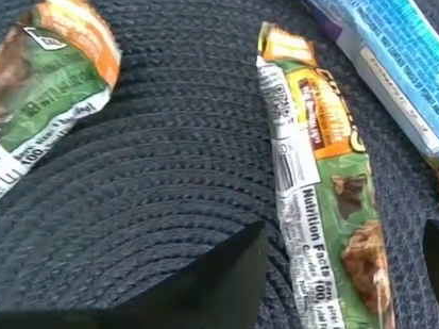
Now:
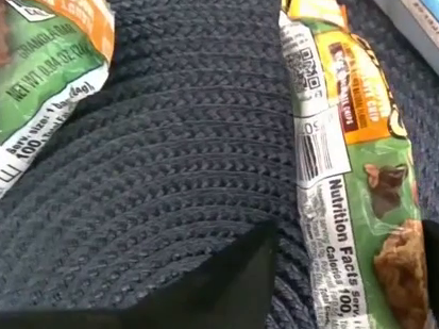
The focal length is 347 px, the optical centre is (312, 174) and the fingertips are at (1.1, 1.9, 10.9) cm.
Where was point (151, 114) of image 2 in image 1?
[142, 132]
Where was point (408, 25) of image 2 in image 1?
[367, 73]
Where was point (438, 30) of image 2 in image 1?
[389, 82]
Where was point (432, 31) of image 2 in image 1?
[384, 82]
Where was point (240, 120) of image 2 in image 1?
[220, 142]
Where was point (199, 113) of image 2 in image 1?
[185, 134]
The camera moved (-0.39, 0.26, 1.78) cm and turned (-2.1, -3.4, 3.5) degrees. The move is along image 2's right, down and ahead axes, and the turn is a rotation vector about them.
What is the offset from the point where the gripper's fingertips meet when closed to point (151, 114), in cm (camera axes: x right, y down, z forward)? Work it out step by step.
In image 1: (142, 132)
Lens distortion: small
Corrected for the turn = (142, 132) rotated by (2.1, 3.4, -3.5) degrees = (164, 130)
Disparity in y = 130 - 114 = 16 px
Pixels from centre = 130 - 174 = -44 px
Depth = (focal length * move down - pixels from centre * move ahead) / disparity = (347 * 0.26 - (-44) * 1.78) / 16 = (90.22 - (-78.32)) / 16 = 168.54 / 16 = 10.5 cm
Right of the camera = (x - centre x) * depth / focal length = (151 - 312) * 10.5 / 347 = -4.9 cm
Down from the camera = (y - centre y) * depth / focal length = (114 - 174) * 10.5 / 347 = -1.8 cm
Offset = (right, down, depth) - fingertips = (-4.9, -1.8, 10.5) - (1.1, 1.9, 10.9) = (-6.0, -3.7, -0.4) cm
Would the fingertips close on that exact spot? no
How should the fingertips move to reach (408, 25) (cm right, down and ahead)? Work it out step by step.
In image 1: (367, 73)
Lens distortion: small
Corrected for the turn = (367, 73) rotated by (2.1, 3.4, -3.5) degrees = (382, 54)
Disparity in y = 54 - 25 = 29 px
Pixels from centre = 54 - 174 = -120 px
Depth = (focal length * move down - pixels from centre * move ahead) / disparity = (347 * 0.26 - (-120) * 1.78) / 29 = (90.22 - (-213.6)) / 29 = 303.82 / 29 = 10.5 cm
Right of the camera = (x - centre x) * depth / focal length = (408 - 312) * 10.5 / 347 = 2.9 cm
Down from the camera = (y - centre y) * depth / focal length = (25 - 174) * 10.5 / 347 = -4.5 cm
Offset = (right, down, depth) - fingertips = (2.9, -4.5, 10.5) - (1.1, 1.9, 10.9) = (1.8, -6.4, -0.4) cm
Would the fingertips close on that exact spot? no
